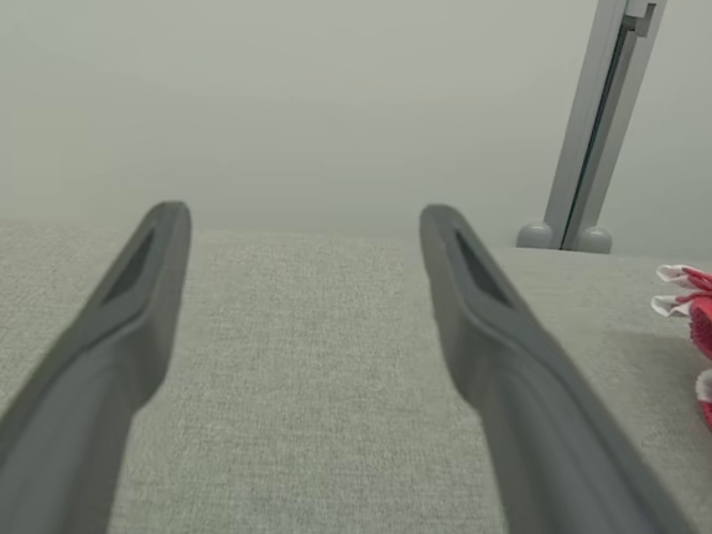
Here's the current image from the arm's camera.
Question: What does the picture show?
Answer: Two grey gripper fingers reach over a grey fabric-covered surface, with a pale wall or panel and a slanted metal post behind, and a red and white item at the right edge.

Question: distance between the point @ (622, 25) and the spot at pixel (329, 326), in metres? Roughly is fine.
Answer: 0.51 m.

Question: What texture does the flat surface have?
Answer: It has a fine, woven fabric texture with light and dark grey flecks.

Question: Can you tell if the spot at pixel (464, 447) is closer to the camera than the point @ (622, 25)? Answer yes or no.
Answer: Yes.

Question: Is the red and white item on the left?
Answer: No, it's at the right edge.

